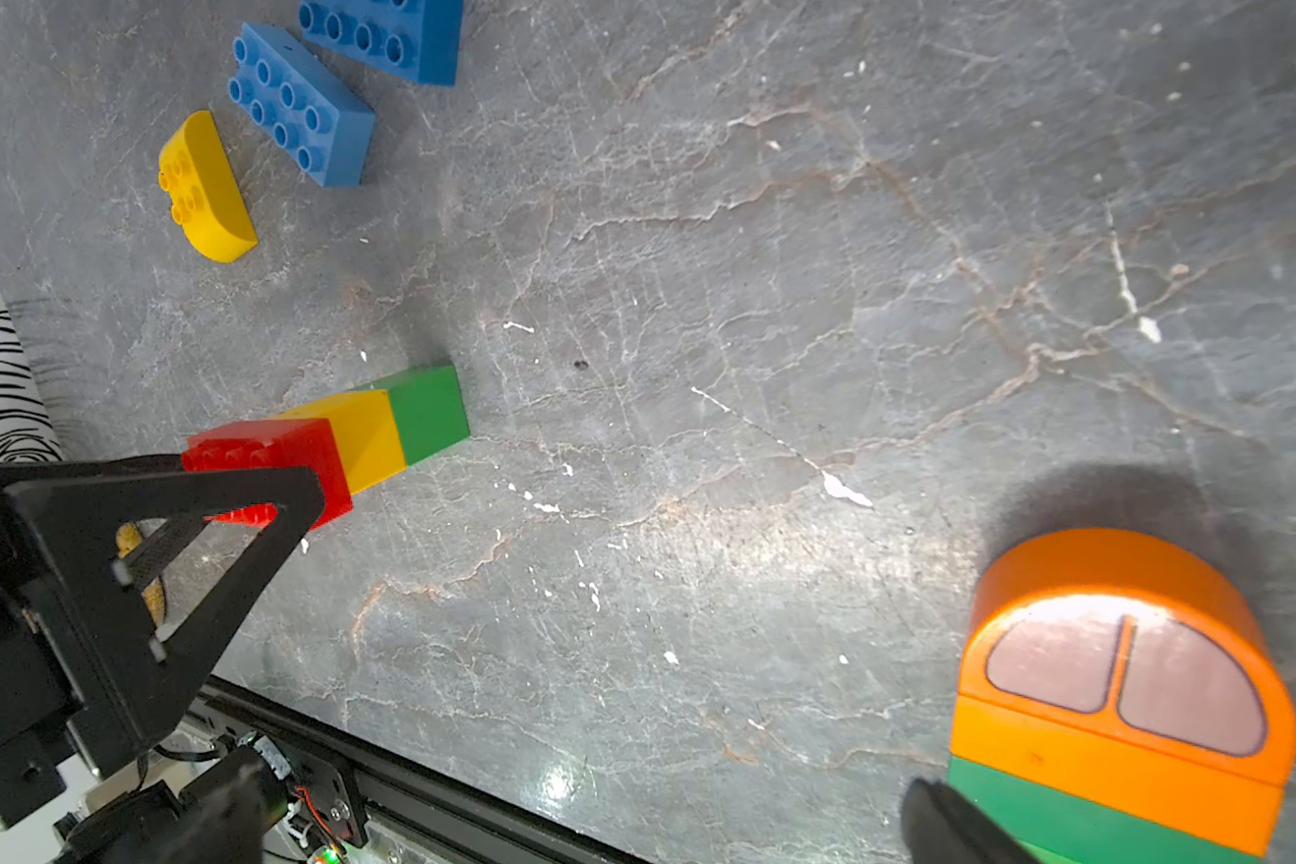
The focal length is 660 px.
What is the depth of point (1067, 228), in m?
0.16
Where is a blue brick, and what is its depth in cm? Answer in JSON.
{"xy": [286, 90], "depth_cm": 26.8}
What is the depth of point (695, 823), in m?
0.29
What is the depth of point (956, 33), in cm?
16.2
